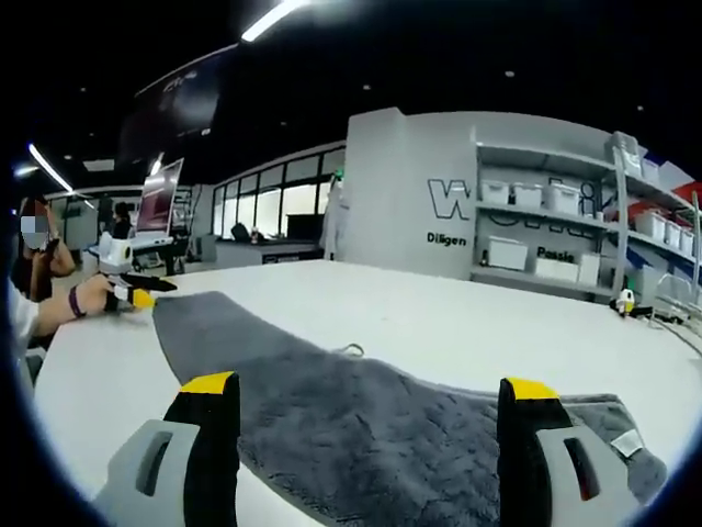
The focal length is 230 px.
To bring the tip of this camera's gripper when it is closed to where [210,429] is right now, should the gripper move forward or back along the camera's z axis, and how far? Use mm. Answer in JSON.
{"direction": "back", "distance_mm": 72}

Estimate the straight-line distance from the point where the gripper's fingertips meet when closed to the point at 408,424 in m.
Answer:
0.08

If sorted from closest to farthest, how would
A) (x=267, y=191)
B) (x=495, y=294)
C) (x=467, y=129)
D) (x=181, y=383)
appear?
1. (x=181, y=383)
2. (x=495, y=294)
3. (x=467, y=129)
4. (x=267, y=191)

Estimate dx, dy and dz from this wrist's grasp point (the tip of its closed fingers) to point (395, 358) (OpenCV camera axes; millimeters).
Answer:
(29, 53, 160)

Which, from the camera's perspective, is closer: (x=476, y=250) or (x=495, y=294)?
(x=495, y=294)

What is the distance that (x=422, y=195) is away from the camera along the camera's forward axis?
8.480 feet

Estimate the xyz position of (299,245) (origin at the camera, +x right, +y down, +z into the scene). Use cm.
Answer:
(-75.5, -34.4, 265.1)

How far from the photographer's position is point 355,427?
0.15m

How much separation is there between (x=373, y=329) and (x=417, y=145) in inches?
110.63

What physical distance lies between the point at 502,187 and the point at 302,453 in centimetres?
224.8

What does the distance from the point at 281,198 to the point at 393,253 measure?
3098mm

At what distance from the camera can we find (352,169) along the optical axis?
2.84 m

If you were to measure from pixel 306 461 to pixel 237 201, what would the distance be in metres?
6.88

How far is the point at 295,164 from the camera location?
14.065ft

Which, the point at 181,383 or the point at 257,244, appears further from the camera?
the point at 257,244

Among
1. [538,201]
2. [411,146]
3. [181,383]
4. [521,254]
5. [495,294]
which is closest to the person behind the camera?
[181,383]

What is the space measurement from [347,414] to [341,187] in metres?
3.03

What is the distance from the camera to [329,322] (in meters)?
0.39

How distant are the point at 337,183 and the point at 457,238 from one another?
161.2 centimetres

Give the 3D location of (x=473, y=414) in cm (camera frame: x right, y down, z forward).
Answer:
(9.7, 12.4, 16.4)

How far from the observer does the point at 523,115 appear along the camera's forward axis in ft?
5.85

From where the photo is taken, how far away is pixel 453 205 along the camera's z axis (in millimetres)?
2424

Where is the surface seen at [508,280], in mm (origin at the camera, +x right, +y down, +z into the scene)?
(1523, 62, 2129)

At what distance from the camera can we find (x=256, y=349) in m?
0.26

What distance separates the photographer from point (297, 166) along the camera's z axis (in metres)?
4.27

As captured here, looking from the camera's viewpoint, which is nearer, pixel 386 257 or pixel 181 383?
pixel 181 383

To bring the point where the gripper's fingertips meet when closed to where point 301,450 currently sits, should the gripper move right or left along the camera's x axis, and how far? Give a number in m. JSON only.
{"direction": "left", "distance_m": 0.056}
